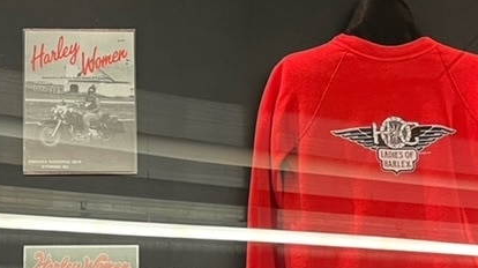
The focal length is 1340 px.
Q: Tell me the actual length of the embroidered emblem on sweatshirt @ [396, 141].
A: About 0.23 m.
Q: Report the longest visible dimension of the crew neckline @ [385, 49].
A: About 0.19 m.
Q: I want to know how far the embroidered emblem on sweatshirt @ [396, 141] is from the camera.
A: About 2.56 m.
